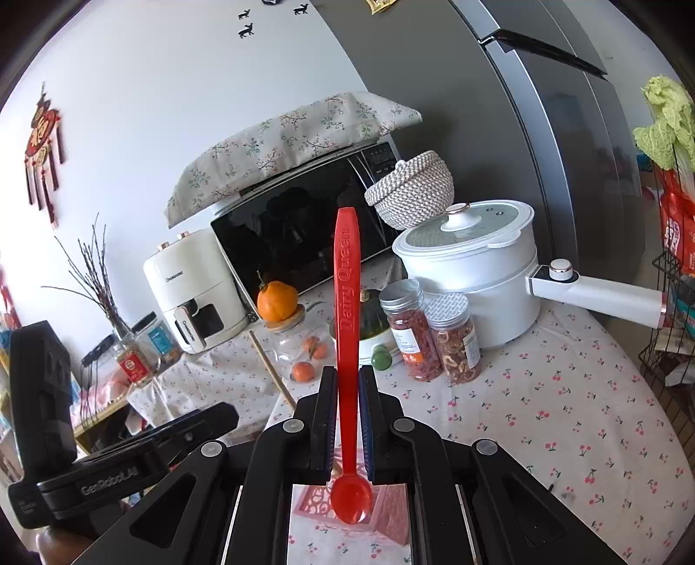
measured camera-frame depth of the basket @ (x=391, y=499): 7 in.
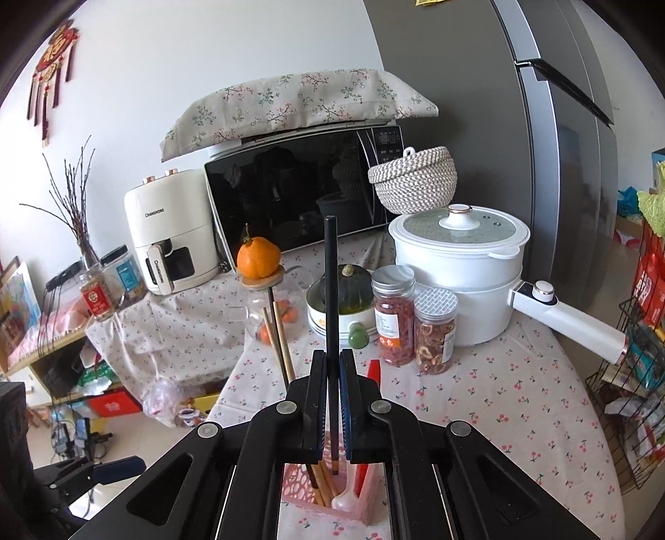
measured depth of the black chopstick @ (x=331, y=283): 5 in.
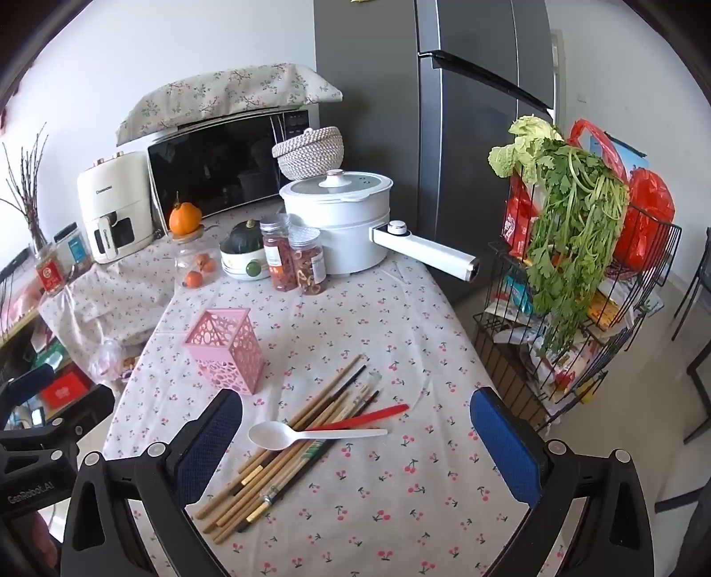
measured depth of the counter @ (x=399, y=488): 10 in.
